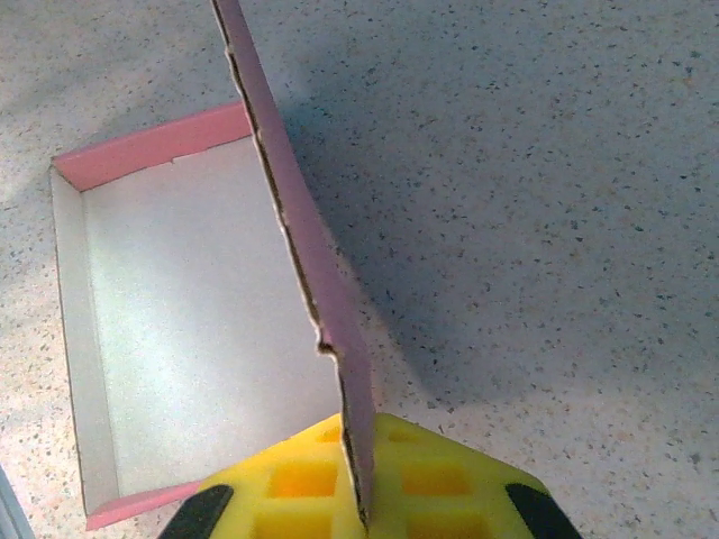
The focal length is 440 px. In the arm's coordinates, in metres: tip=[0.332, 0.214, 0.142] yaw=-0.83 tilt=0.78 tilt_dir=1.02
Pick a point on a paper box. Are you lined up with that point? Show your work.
Paper box: pixel (214, 341)
Where the gripper would land if it went straight down: (440, 416)
Error right in the picture: about -0.129 m
Error up in the picture: about 0.042 m
Picture right, in the arm's axes = (cos(yaw), sin(yaw)) = (cos(-0.83), sin(-0.83)) = (0.675, -0.738)
Picture up, in the arm's axes = (-sin(yaw), cos(yaw)) = (0.738, 0.675)
Move = error right * picture right + error up * picture up = -0.129 * (0.675, -0.738) + 0.042 * (0.738, 0.675) = (-0.056, 0.124) m
Goal = tip + move = (0.332, 0.214) + (-0.056, 0.124) = (0.276, 0.338) m
Distance to move = sqrt((-0.056)^2 + 0.124^2) = 0.136 m
Lined up (within 0.02 m)? 0.136 >= 0.02, so no
